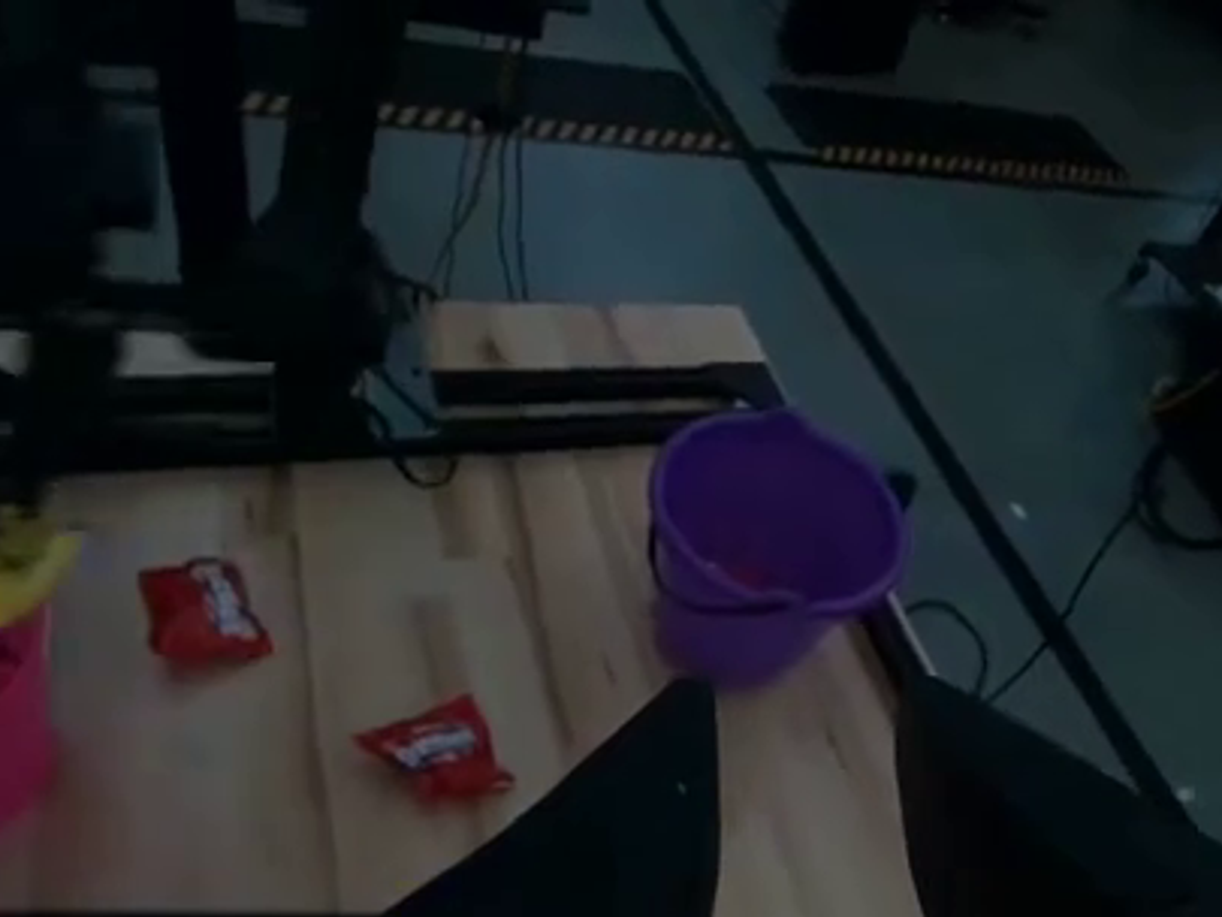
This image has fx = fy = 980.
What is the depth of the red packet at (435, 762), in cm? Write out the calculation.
Physical size ≈ 5.3 cm
Edge pixels: (418, 715), (449, 797)
Apparent size = √((449 − 418)² + (797 − 715)²) = 88 px
Depth = focal length × physical size ÷ apparent size = 980 × 5.3 ÷ 88 = 59.0 cm
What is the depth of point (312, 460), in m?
0.709
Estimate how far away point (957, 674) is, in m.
1.915
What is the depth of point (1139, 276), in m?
3.318
